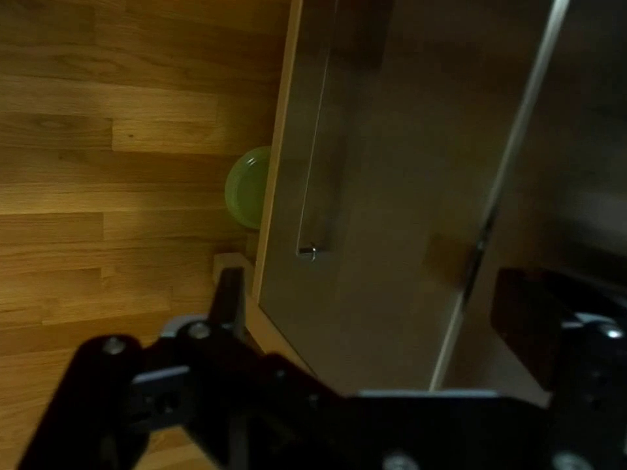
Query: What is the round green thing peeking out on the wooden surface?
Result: It looks like a green dish, such as a plate or shallow bowl.
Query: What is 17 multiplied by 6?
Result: 102
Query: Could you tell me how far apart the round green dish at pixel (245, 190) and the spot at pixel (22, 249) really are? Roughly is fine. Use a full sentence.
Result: The Euclidean distance from the round green dish at pixel (245, 190) to the spot at pixel (22, 249) measures 416 millimetres.
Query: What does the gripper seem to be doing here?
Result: Working near a shiny metallic panel
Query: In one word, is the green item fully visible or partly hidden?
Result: Hidden
